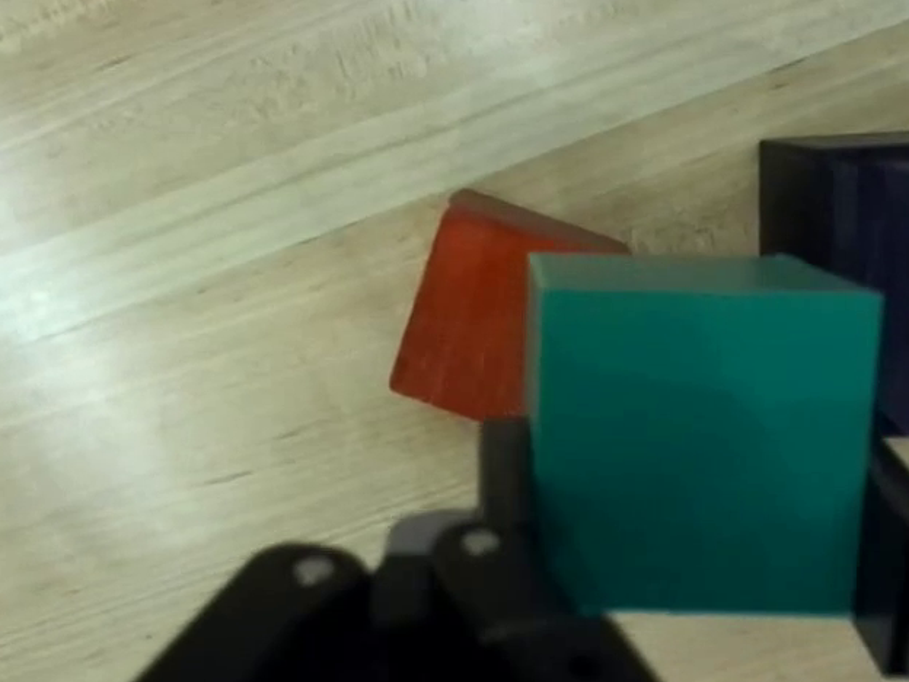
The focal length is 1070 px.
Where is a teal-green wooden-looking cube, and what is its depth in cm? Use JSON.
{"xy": [699, 356], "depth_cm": 14.5}
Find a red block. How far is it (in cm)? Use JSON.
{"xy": [461, 344], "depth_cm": 26.7}
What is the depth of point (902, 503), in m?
0.14
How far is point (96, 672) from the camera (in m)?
0.36
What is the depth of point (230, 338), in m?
0.33
